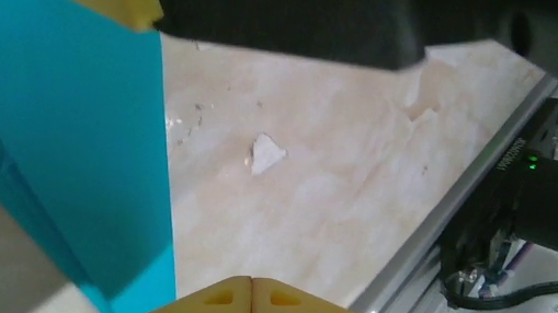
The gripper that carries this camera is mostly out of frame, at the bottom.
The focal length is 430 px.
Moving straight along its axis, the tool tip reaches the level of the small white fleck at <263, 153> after 0.050 m.
